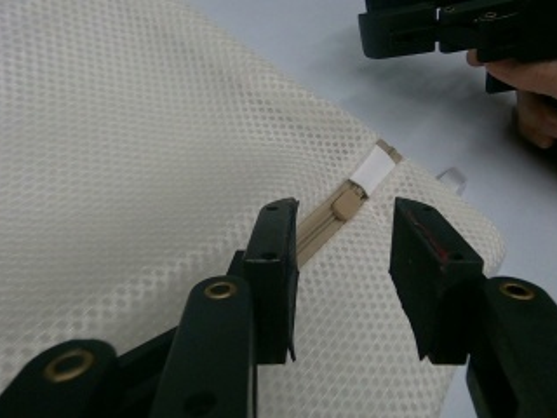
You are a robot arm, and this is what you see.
From this vantage point, how far off is point [164, 77] (cm)? Round it.
=> 20 cm
Point [152, 188] or point [107, 16], which one's closer?
=> point [152, 188]
Camera-to-point [35, 157] range (cm)? Round it.
=> 17 cm
How far is point [107, 16] located from point [152, 188] (cm)? Round it.
=> 10 cm
Check if point [33, 61] is closer to camera than point [401, 241].
=> no
Measure the straight-line distance from point [49, 309] to point [33, 61]. Report lengths in cm. Round it.
=> 12 cm
please estimate depth for point [49, 309]
Report lengths in cm. Round it.
=> 13 cm
Estimate the real-world distance between point [164, 77] and point [401, 241]. Report lengths in cm. Round it.
=> 16 cm
